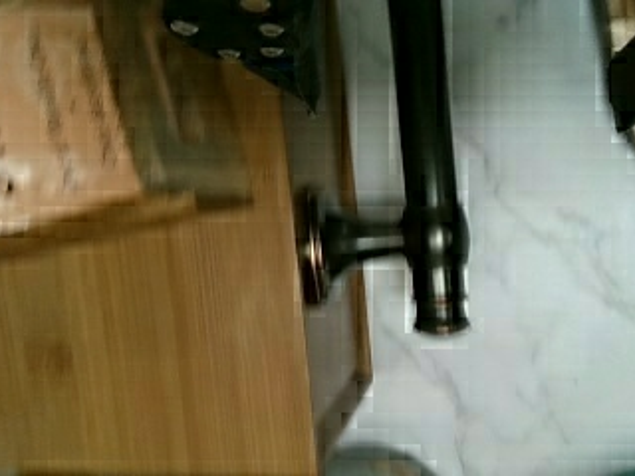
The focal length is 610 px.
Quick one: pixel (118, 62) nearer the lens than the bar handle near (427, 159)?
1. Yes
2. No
1. Yes
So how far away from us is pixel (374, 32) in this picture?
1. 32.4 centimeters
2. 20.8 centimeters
1. 32.4 centimeters
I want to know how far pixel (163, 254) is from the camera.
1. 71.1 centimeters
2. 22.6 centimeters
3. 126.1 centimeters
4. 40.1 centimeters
2. 22.6 centimeters
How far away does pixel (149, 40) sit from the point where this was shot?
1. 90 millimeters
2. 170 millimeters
2. 170 millimeters
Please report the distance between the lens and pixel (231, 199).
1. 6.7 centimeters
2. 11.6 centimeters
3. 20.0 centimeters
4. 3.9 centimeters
3. 20.0 centimeters
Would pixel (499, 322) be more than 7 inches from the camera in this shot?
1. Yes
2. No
1. Yes
